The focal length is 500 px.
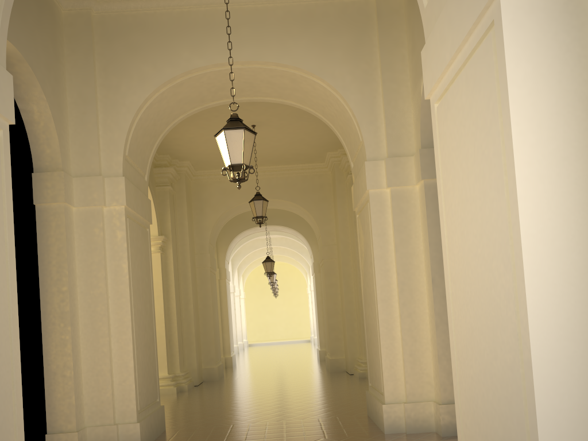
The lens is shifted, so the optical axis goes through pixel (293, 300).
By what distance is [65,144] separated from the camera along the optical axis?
7133 millimetres

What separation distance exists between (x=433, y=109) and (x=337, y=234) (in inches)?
439

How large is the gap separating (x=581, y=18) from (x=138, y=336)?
653 centimetres

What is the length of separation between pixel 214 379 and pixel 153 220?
524 cm

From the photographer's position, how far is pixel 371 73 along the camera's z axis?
7510 mm

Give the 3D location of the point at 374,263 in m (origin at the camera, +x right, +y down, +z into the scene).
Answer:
(1.19, -0.55, 7.40)

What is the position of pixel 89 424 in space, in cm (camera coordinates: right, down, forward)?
(-290, 176, 713)

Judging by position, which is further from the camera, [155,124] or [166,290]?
[166,290]

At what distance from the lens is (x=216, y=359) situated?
16.0m

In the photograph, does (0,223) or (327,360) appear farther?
(327,360)

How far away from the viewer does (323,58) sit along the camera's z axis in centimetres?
751

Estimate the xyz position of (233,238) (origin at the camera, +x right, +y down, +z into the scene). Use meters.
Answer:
(-2.44, -2.52, 20.42)

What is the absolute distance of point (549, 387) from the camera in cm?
286

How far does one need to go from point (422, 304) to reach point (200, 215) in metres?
10.3

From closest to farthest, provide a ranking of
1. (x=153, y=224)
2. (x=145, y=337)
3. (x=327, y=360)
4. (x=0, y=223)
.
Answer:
(x=0, y=223)
(x=145, y=337)
(x=153, y=224)
(x=327, y=360)

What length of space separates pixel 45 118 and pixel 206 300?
30.8 feet

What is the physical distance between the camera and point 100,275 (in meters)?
7.21

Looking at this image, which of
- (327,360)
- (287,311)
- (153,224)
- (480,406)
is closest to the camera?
(480,406)

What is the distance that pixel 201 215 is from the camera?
15901mm

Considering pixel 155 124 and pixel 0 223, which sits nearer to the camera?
pixel 0 223

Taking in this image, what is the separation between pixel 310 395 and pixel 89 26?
317 inches

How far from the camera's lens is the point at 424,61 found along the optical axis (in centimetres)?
431

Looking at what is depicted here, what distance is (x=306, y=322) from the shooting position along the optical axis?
42.5m
